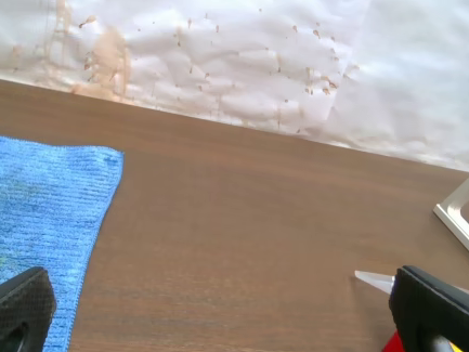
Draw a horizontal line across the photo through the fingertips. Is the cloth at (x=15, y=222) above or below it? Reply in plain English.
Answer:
The cloth at (x=15, y=222) appears above the fingertips in the photo.
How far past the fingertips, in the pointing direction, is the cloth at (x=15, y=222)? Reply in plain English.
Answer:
Along the gripper's pointing direction, the cloth at (x=15, y=222) lies ahead of the fingertips by 6.8 in.
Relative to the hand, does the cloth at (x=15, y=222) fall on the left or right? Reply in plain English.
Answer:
The side of the gripper that the cloth at (x=15, y=222) is on is the left.
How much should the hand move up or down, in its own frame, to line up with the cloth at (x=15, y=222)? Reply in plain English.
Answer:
The gripper's vertical error to the cloth at (x=15, y=222), expressed in its own frame, is 4.6 in down.
